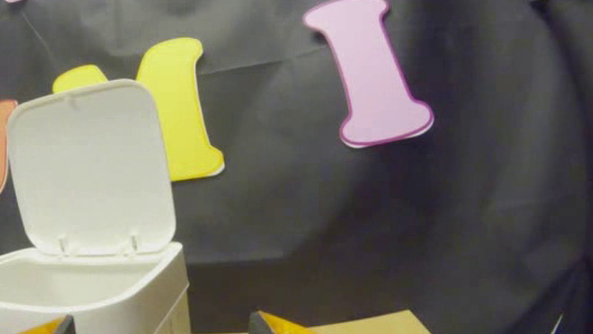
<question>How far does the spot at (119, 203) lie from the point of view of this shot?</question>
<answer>Approx. 32.8 centimeters</answer>
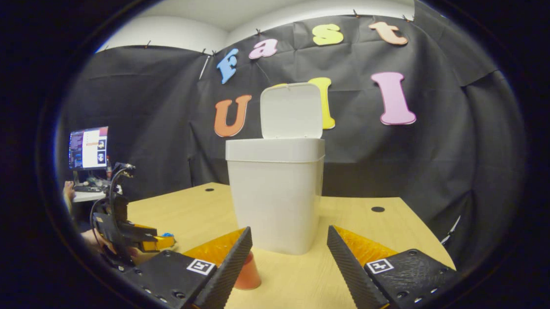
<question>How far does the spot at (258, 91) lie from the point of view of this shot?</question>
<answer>Approx. 90.8 centimeters</answer>
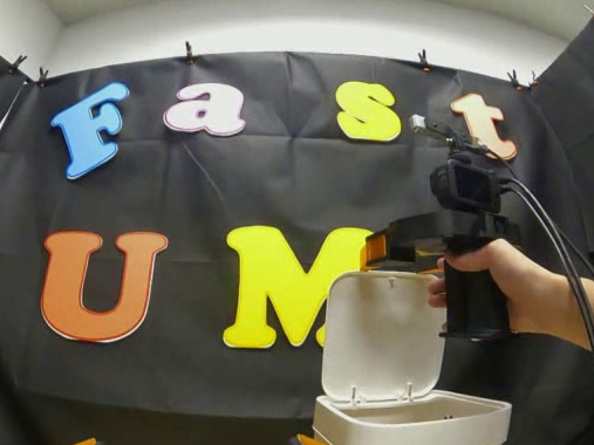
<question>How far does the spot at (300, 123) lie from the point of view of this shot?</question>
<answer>Approx. 93.2 centimeters</answer>
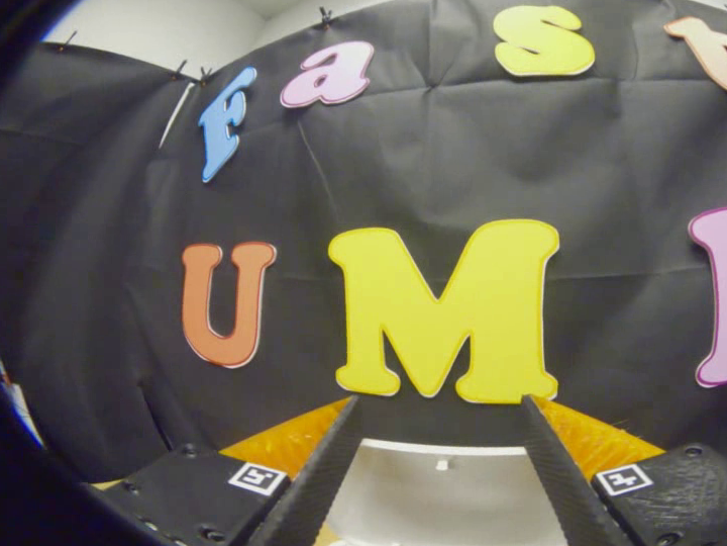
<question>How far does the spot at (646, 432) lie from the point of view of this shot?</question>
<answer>Approx. 28.5 centimeters</answer>
